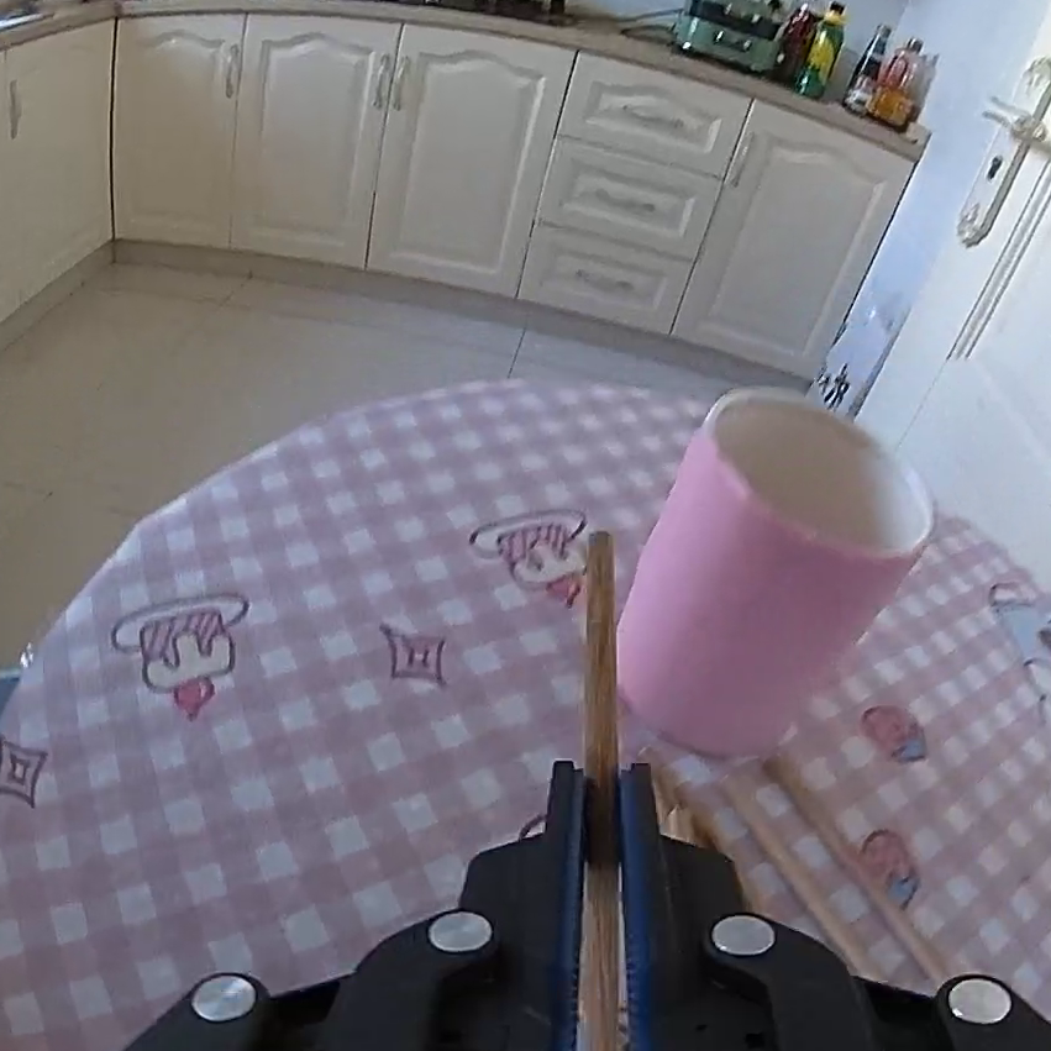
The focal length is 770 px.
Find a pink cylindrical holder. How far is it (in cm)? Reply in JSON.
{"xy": [762, 608], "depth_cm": 22.4}
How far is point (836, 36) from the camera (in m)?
1.403
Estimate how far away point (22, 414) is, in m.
1.228
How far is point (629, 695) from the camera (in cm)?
28.6
